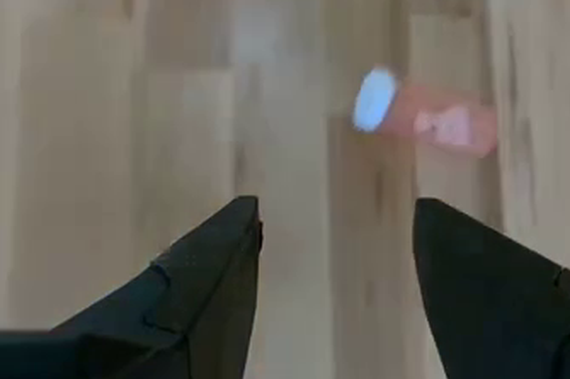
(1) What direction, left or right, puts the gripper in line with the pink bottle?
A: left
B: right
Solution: B
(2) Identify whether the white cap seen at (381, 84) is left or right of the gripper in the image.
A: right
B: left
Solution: A
